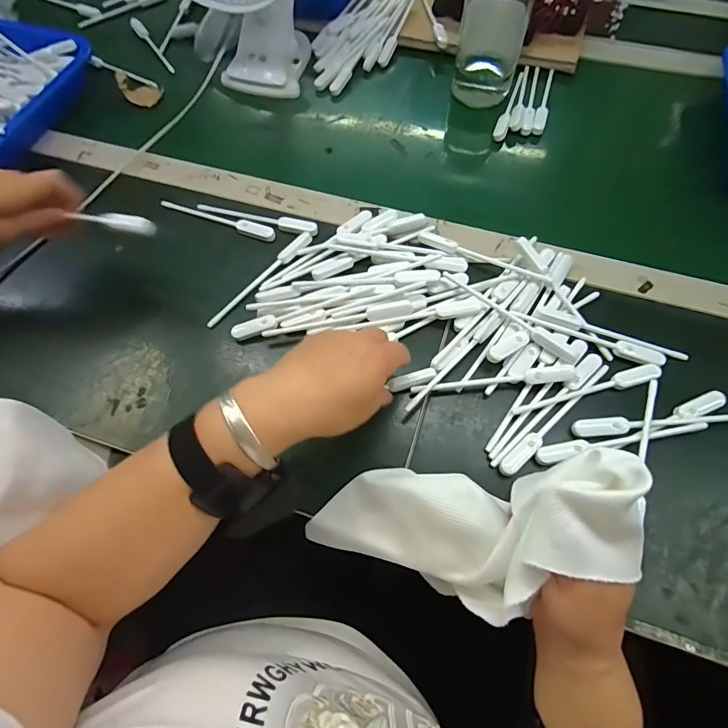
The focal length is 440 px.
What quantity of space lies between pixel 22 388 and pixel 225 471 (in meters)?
0.293

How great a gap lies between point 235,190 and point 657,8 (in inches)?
27.34

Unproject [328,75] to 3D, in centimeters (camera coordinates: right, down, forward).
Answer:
(-4.9, -39.5, 59.9)

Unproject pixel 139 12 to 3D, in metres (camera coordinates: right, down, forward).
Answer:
(-0.353, -0.553, 0.687)

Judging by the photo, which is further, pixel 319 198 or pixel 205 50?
pixel 205 50

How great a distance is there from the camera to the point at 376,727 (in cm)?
25.9

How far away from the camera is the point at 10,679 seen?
0.765 ft

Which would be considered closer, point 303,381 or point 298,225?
point 303,381

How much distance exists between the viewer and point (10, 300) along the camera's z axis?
1.491 feet

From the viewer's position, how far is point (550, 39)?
1.973ft

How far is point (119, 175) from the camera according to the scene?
0.522 meters

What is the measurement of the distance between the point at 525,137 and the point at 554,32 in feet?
0.625

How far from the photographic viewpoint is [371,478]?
0.342 m

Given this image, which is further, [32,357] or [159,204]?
[159,204]

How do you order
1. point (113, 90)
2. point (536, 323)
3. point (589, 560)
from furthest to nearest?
point (113, 90) → point (536, 323) → point (589, 560)

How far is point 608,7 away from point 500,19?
23.0 cm

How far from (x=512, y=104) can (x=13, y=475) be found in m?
0.653

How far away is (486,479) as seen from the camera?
0.362 metres

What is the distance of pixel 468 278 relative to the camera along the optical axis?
44.1 centimetres

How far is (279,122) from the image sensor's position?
0.678 meters

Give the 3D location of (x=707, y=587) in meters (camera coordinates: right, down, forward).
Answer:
(0.256, 0.167, 0.326)

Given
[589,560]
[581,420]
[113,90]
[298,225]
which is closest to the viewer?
[589,560]

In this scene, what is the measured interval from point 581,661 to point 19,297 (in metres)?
0.587
